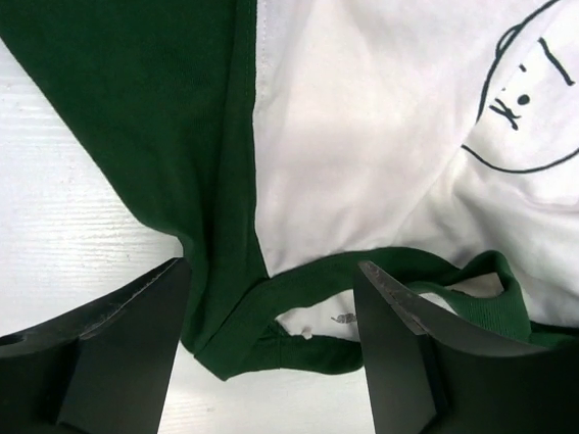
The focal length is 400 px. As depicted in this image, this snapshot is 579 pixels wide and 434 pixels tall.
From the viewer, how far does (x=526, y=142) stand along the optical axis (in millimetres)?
206

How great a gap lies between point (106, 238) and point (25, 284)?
0.049 m

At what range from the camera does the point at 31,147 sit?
6.93 inches

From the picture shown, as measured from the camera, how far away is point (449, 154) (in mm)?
218

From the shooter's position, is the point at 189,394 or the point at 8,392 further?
the point at 189,394

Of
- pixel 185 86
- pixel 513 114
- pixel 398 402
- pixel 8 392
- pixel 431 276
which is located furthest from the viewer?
pixel 431 276

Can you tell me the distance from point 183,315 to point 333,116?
0.390ft

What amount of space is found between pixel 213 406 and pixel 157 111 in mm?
187

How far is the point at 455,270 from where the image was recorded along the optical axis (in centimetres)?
23.6

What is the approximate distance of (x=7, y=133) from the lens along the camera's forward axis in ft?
0.564

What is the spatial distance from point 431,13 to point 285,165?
0.099 m

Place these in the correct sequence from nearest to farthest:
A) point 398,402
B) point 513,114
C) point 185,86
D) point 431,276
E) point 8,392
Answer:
point 8,392 < point 398,402 < point 185,86 < point 513,114 < point 431,276

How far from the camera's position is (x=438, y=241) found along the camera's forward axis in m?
0.242

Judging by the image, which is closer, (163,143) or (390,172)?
(163,143)

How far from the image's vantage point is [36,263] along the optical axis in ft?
0.643

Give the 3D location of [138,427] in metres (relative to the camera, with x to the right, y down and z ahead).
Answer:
(-0.038, 0.053, 0.099)

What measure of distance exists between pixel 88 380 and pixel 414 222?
0.644 ft

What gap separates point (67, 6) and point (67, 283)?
130 millimetres

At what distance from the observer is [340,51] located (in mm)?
189

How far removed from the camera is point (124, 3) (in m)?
0.160

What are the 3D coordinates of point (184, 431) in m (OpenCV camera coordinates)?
(-0.069, 0.141, 0.257)

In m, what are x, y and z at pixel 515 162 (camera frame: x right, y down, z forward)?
(0.118, -0.028, 0.208)

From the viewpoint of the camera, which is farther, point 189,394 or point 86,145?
point 189,394
